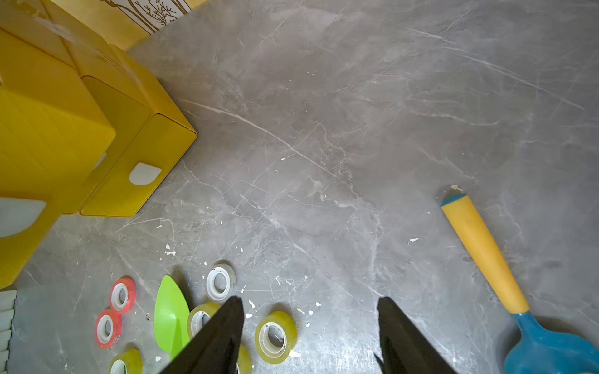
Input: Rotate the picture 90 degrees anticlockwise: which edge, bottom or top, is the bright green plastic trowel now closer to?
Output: bottom
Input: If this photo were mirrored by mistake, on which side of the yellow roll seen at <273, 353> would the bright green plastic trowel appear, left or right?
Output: right
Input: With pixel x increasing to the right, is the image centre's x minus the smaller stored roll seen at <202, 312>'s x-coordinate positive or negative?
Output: positive
